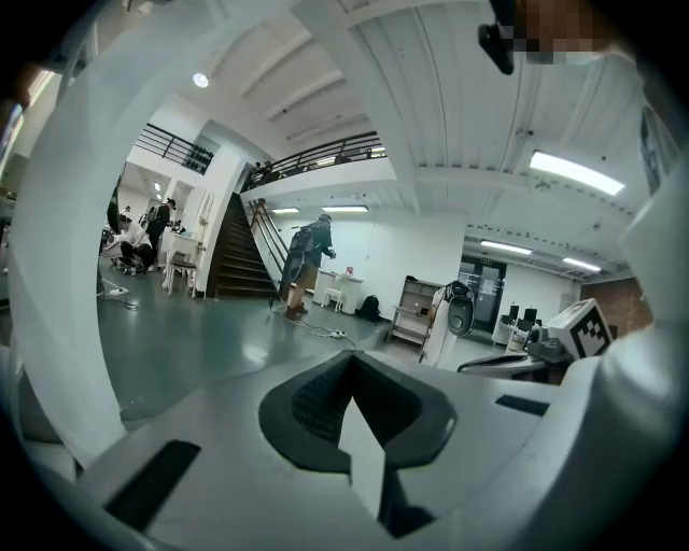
how far past the point at column 462, row 144 is the point at column 240, row 298, depth-wise
(1) 3.0ft
(2) 4.5ft
=> (1) 3.0ft
how far past the point at column 417, row 175 is the point at column 371, row 274, depth-wise
(1) 2.2ft
(2) 4.8ft
=> (2) 4.8ft
how far past the point at column 417, row 235 is the point at column 356, row 274, depth-wise
(1) 1.6ft
(2) 2.7ft
=> (1) 1.6ft
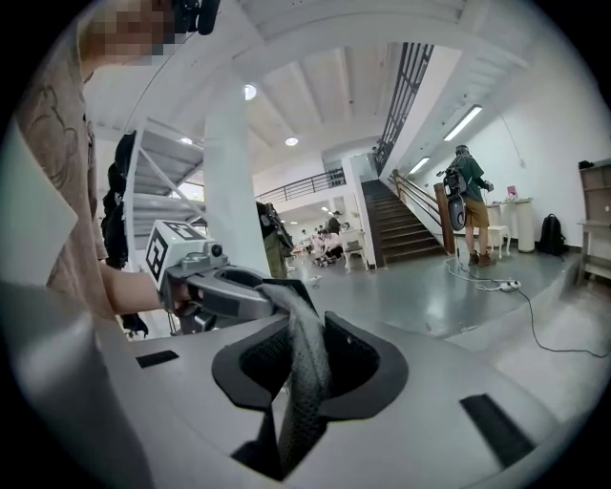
how far past the point at column 214, row 282 is the point at column 323, row 146, depth-wise
(1) 27.5ft
(2) 39.0ft
(3) 19.4ft
(4) 55.4ft
=> (3) 19.4ft
how far past the point at column 205, row 327 is the point at column 340, row 292, depth-wise
(1) 5.4ft
(2) 10.6ft
=> (1) 5.4ft
how far past the point at column 405, row 241 is the point at column 275, row 115, depth-wise
(1) 6.1ft
(2) 3.7ft
(3) 16.0ft
(4) 9.8ft
=> (1) 6.1ft
